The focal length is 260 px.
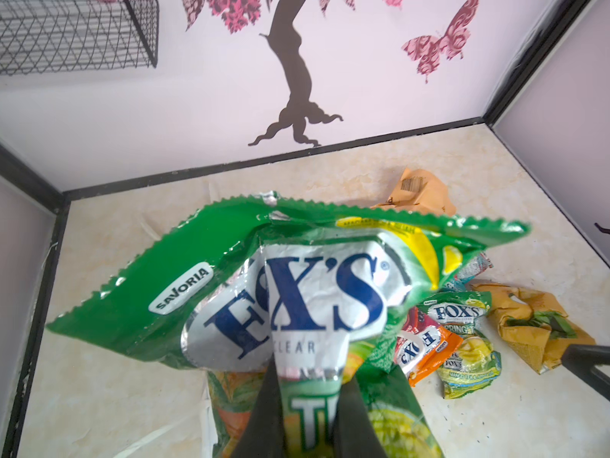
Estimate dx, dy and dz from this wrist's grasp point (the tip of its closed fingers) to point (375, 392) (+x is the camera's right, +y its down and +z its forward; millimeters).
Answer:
(28, 10, 3)

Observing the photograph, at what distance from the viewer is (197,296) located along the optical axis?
0.284 ft

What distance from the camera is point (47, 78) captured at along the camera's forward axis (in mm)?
419

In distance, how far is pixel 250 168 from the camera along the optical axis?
63.7 cm

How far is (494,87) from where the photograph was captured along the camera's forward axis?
2.402ft

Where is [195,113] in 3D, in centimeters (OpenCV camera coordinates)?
(-23.6, -23.3, 53.8)

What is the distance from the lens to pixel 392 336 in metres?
0.096

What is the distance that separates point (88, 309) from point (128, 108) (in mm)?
554

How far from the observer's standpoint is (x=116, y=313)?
0.275ft

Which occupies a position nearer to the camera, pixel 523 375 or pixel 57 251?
pixel 523 375

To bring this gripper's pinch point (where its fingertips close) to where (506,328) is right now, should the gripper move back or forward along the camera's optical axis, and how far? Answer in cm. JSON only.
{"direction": "forward", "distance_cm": 33.8}

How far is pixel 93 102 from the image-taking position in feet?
1.527

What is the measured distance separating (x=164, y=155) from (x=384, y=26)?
0.553 meters

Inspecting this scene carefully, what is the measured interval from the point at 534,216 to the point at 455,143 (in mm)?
251

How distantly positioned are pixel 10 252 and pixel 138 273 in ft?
2.137

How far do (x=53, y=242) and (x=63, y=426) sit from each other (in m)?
0.342

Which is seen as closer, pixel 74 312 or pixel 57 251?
pixel 74 312

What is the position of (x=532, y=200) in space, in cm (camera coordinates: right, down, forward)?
(55.6, -6.5, 62.4)

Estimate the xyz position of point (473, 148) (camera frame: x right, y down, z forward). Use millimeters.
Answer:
(465, -208, 699)

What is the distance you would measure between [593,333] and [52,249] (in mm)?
1084

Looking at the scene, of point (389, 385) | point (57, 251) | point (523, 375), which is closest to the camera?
point (389, 385)

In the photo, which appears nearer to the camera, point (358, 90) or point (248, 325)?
point (248, 325)

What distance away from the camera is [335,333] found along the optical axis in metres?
0.065

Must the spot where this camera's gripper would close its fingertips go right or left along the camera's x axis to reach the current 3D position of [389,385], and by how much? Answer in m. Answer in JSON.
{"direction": "right", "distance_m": 0.035}

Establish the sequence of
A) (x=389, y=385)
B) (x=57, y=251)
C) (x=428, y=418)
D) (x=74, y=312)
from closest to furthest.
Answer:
1. (x=74, y=312)
2. (x=389, y=385)
3. (x=428, y=418)
4. (x=57, y=251)

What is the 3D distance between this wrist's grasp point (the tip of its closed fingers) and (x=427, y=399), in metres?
0.445

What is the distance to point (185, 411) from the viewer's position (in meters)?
0.410
